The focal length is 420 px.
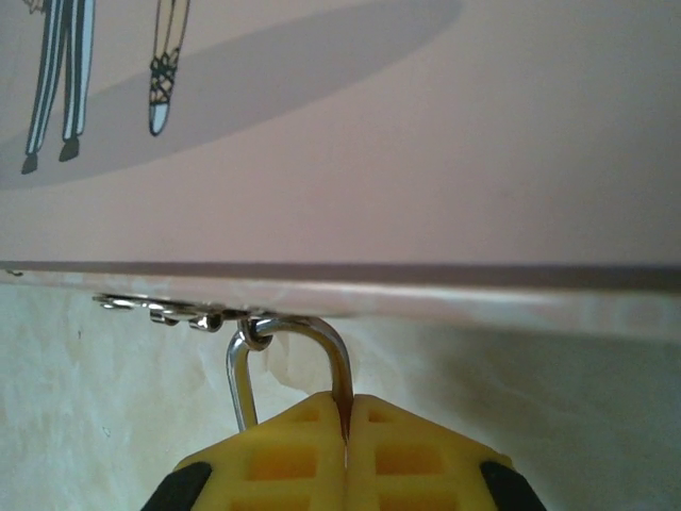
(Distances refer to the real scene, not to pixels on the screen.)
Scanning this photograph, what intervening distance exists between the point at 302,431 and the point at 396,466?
0.017 metres

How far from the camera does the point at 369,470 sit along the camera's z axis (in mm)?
62

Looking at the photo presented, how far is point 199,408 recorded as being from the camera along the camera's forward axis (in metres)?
0.166

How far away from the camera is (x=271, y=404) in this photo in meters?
0.146

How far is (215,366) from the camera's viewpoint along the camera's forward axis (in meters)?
0.164

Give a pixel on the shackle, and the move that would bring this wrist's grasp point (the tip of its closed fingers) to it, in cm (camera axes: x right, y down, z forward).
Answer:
[338, 357], offset (-0.1, -1.4, -0.3)

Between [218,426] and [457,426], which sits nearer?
[457,426]

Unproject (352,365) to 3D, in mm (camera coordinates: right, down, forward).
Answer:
(4, 33, 130)

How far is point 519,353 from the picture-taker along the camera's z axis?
0.104m

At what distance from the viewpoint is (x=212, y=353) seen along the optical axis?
0.166 meters

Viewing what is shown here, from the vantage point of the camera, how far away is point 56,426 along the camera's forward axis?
0.747ft

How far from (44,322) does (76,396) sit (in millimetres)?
61

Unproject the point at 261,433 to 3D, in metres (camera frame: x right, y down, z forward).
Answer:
(-0.014, 0.030, 0.073)

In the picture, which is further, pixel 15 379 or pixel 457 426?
pixel 15 379

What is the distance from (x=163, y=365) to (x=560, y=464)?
155 millimetres

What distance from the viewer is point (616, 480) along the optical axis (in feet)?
0.297

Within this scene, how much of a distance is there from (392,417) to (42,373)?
0.251m

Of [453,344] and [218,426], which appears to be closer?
[453,344]
